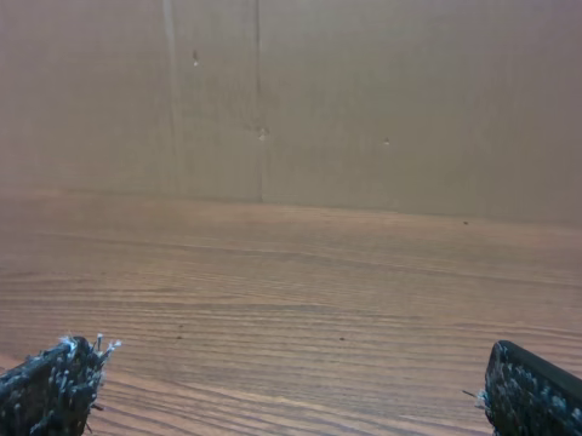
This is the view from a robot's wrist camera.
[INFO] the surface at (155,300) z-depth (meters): 0.42
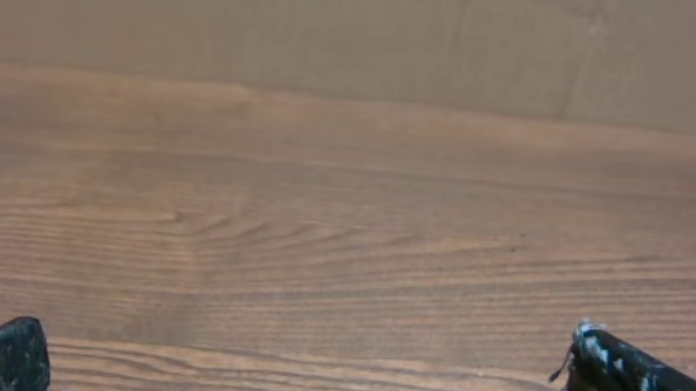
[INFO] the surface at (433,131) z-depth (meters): 0.57
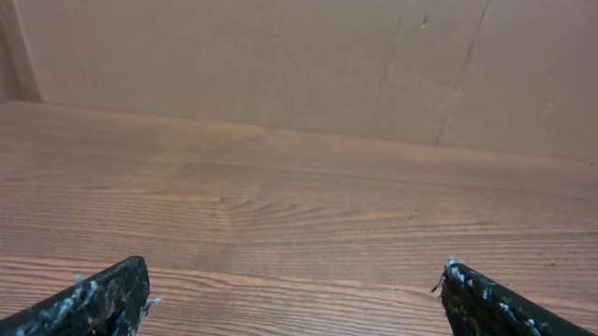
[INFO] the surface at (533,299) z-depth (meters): 0.31
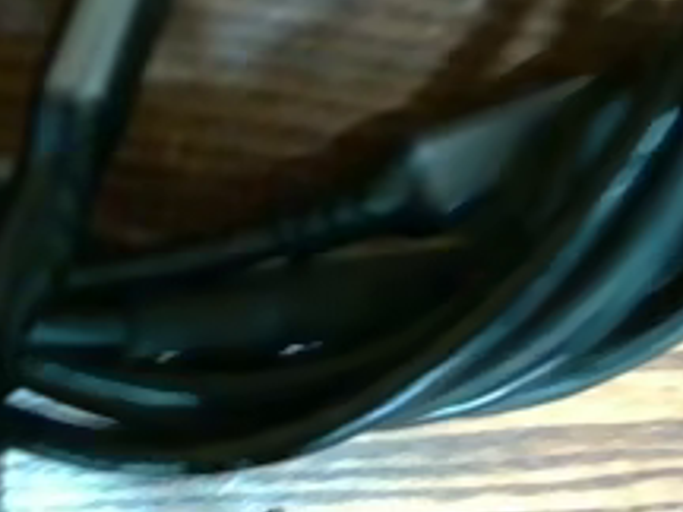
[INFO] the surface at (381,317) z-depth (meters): 0.10
